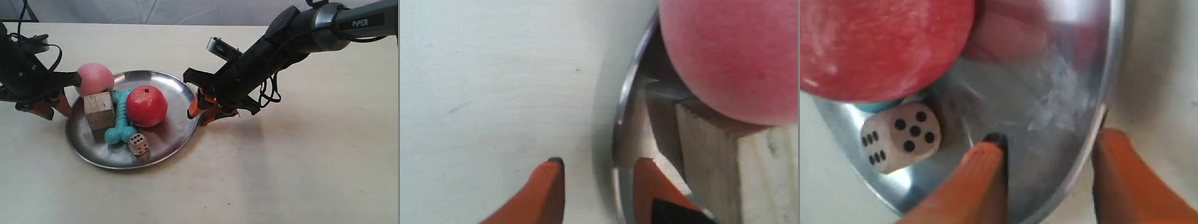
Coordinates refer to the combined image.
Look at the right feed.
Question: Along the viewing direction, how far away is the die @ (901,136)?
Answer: Approx. 0.192 meters.

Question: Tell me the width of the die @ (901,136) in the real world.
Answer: Approx. 0.038 meters.

